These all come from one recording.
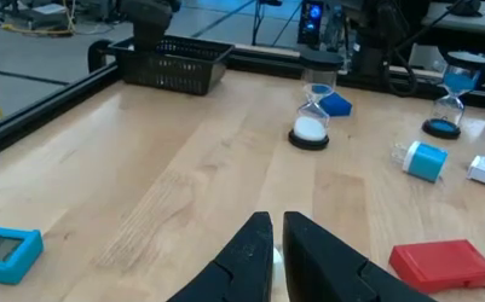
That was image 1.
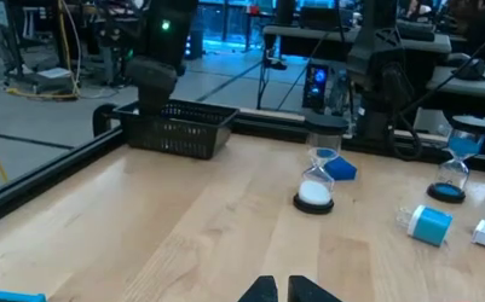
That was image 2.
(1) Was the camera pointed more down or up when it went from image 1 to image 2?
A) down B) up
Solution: B
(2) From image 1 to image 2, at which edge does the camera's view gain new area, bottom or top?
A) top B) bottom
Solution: A
